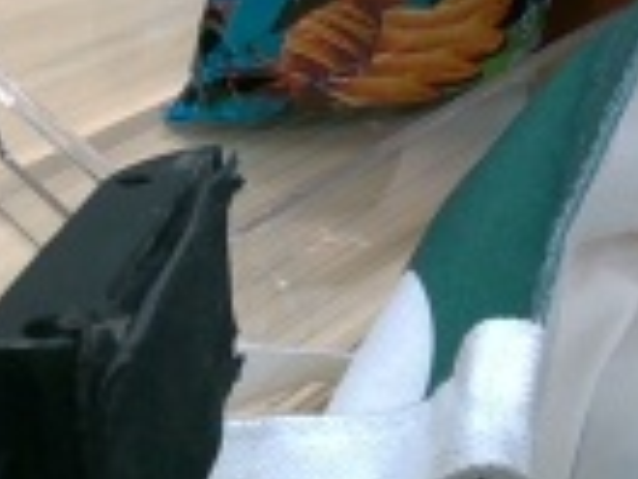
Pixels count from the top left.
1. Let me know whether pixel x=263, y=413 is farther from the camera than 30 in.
No
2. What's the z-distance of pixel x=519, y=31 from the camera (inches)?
Approx. 15.2 in
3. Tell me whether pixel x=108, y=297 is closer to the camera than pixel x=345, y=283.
Yes
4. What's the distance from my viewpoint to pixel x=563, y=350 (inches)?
Approx. 12.3 in
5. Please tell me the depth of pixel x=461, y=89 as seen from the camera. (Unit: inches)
Approx. 15.6 in
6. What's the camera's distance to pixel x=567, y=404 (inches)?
Approx. 11.8 in
